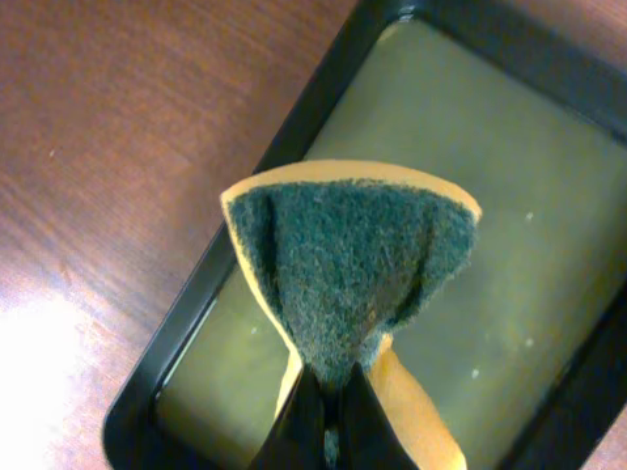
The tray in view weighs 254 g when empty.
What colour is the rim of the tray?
Black

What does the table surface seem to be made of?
Wood, or a wood-look finish

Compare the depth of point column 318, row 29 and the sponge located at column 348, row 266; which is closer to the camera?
sponge located at column 348, row 266

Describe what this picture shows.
A black gripper pinches a folded sponge-like pad, dark green on one face and yellow-orange on the other, above a black-rimmed tray on a brown table.

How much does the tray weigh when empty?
254 g

